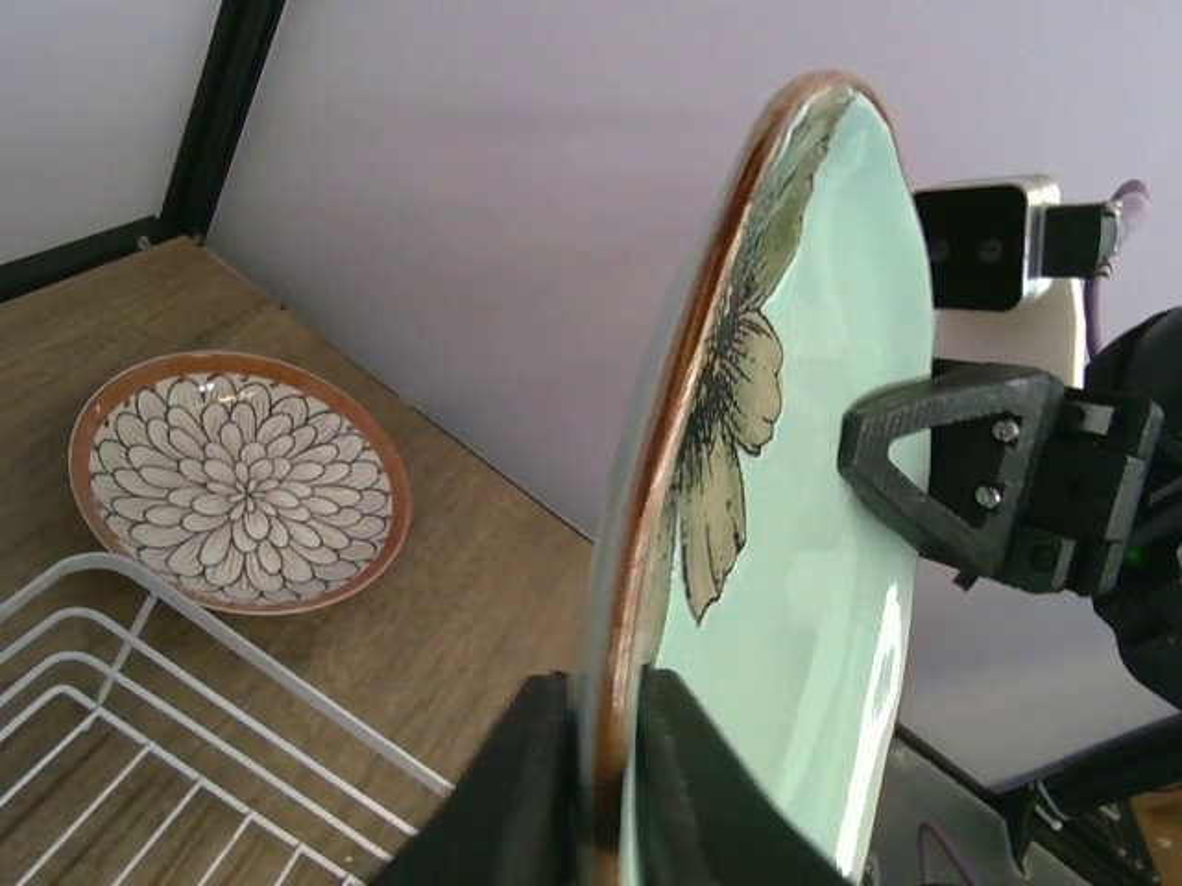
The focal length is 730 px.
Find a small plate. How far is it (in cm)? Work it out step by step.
Position in the image: (235, 480)
Opposite edges: (94, 393), (388, 566)
Size in the image = sqrt((388 - 94)**2 + (566 - 393)**2) = 341 px
Physical size ~ 20.6 cm
Depth = focal length * physical size / size in the image = 730 * 20.6 / 341 = 44.1 cm
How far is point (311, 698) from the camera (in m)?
0.32
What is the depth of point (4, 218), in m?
0.50
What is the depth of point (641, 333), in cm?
61.8
